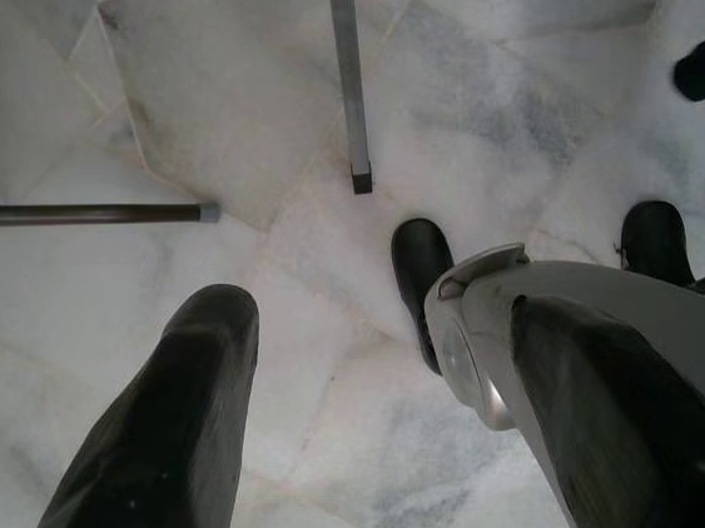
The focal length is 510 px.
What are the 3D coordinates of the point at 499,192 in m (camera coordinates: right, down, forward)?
(0.180, -0.088, 0.625)

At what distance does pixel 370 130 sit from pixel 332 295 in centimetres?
20.9

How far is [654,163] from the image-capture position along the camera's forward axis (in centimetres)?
61.8

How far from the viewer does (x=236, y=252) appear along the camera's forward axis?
0.64m

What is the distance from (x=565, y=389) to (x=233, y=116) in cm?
59.9

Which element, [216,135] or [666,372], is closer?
[666,372]

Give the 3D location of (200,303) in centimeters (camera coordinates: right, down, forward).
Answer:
(-2.6, 0.7, 8.7)

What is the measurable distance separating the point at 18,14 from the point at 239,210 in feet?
1.19

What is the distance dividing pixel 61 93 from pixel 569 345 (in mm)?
703

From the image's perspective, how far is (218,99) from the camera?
617 millimetres

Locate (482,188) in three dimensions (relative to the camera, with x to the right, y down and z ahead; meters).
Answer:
(0.160, -0.093, 0.624)

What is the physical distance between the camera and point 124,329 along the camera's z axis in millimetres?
655

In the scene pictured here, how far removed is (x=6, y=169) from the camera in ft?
2.07

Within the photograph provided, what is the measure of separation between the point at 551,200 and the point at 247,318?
600 mm

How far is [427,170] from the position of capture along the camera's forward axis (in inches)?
24.52

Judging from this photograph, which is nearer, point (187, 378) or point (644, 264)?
point (187, 378)

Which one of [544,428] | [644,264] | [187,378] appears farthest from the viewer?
[644,264]

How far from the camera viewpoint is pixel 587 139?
61.6 cm

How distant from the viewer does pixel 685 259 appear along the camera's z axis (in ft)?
1.99

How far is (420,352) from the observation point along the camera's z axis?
64.5cm

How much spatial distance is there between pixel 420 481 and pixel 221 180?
1.508 ft

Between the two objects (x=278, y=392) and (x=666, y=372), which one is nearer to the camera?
(x=666, y=372)

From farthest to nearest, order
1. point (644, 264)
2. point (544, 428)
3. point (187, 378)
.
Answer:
point (644, 264)
point (544, 428)
point (187, 378)
